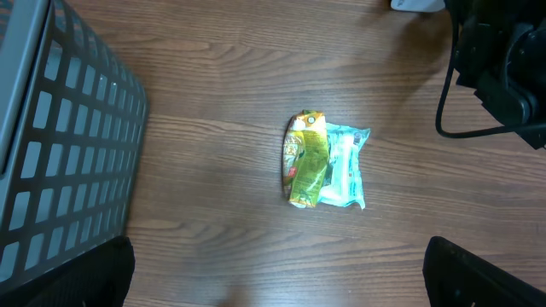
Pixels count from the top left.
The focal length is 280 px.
How far ahead along the tool axis is the grey plastic lattice basket at pixel [74, 102] from the TCP? No need to be exact.
Answer: 15 centimetres
Looking at this wrist-camera photo, should the end effector go up or down to be pointed right at the grey plastic lattice basket at pixel [74, 102]?
Answer: Up
can u tell if the grey plastic lattice basket at pixel [74, 102] is left or right of gripper
Answer: Left
What is the depth gap between the gripper fingertips and the teal packet at pixel [342, 191], along the approach direction only? No need to be exact.
Answer: 27 centimetres
The teal packet at pixel [342, 191] - right of the hand or not? (Y/N)
Answer: Y
